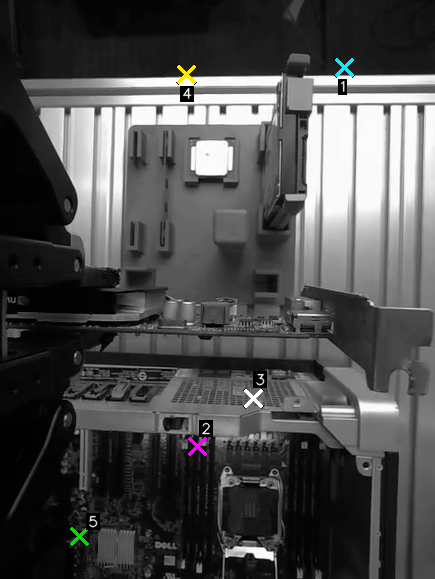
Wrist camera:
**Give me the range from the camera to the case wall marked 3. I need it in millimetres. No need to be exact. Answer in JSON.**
{"value_mm": 318}

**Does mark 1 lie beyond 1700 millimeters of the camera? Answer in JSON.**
{"value": false}

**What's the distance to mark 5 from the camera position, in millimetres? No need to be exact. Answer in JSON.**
{"value_mm": 432}

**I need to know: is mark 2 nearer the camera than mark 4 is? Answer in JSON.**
{"value": true}

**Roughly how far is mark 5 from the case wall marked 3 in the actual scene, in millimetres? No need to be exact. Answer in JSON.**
{"value_mm": 309}

